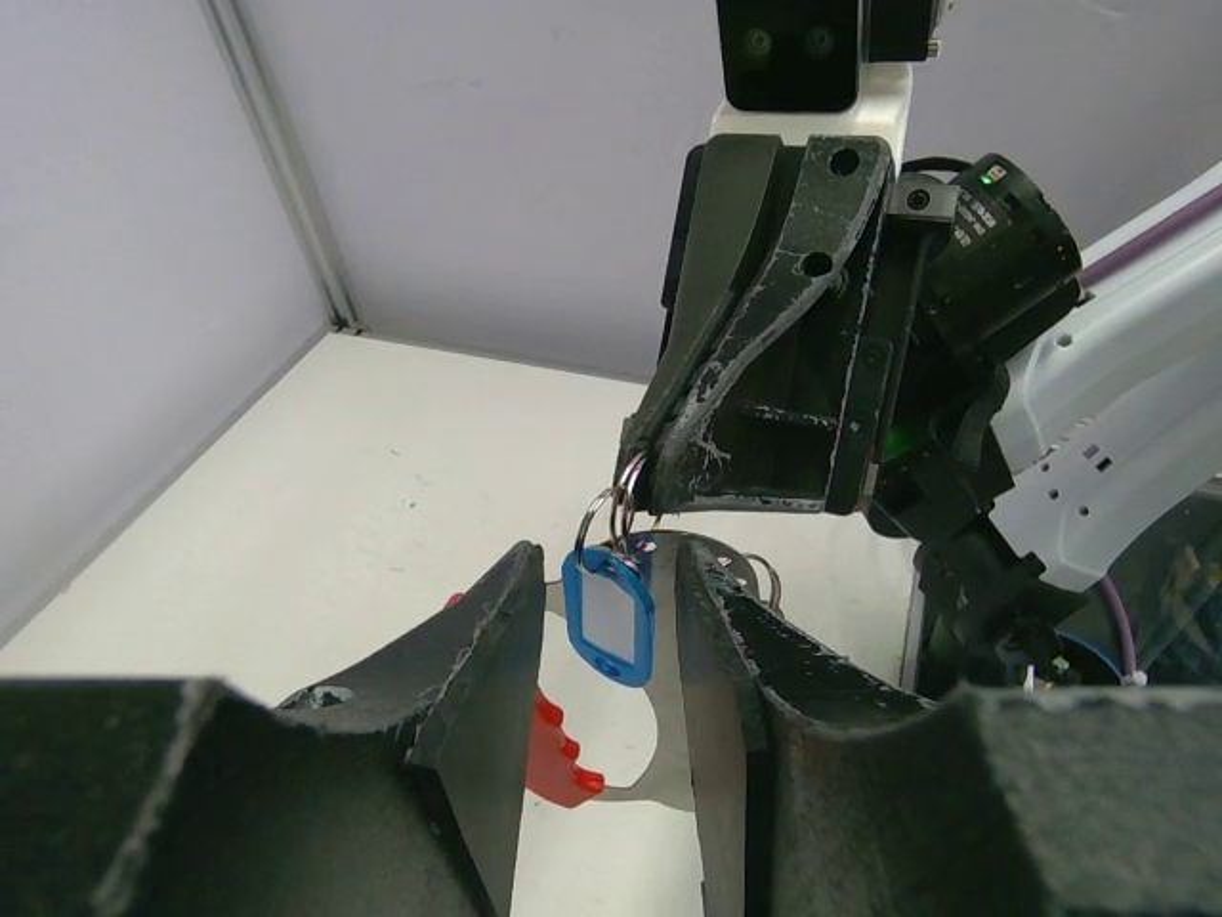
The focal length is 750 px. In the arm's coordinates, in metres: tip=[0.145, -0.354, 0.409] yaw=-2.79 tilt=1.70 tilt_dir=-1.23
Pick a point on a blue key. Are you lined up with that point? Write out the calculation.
Blue key: pixel (608, 602)
Going straight down, the gripper lands at: (614, 571)
Error right in the picture ~ -0.002 m
Error up in the picture ~ -0.002 m
Picture right, in the arm's axes = (cos(yaw), sin(yaw)) = (cos(-2.79), sin(-2.79)) = (-0.939, -0.344)
Picture up, in the arm's axes = (-sin(yaw), cos(yaw)) = (0.344, -0.939)
Move = error right * picture right + error up * picture up = -0.002 * (-0.939, -0.344) + (-0.002) * (0.344, -0.939) = (0.001, 0.003) m
Target = tip + move = (0.145, -0.354) + (0.001, 0.003) = (0.146, -0.351) m
Length of the move = sqrt(0.001**2 + 0.003**2) = 0.003 m
Lined up (within 0.02 m)? 0.003 < 0.02, so yes
